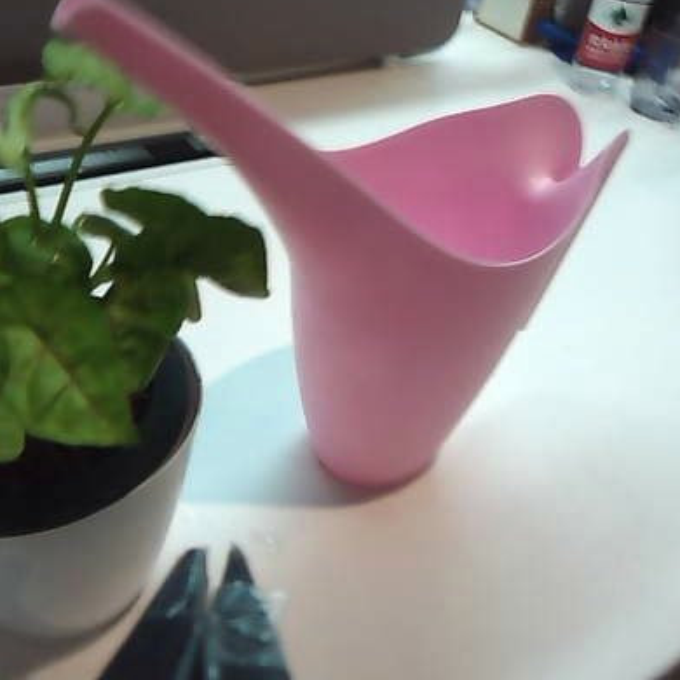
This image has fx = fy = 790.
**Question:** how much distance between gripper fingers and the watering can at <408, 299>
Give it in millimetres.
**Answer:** 239 mm.

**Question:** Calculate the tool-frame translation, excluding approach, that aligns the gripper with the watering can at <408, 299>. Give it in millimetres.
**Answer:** Right 55 mm / down 92 mm.

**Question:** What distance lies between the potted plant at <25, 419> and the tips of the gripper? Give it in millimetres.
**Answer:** 154 mm.

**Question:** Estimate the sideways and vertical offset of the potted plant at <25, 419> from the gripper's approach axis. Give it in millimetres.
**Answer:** Left 70 mm / down 73 mm.

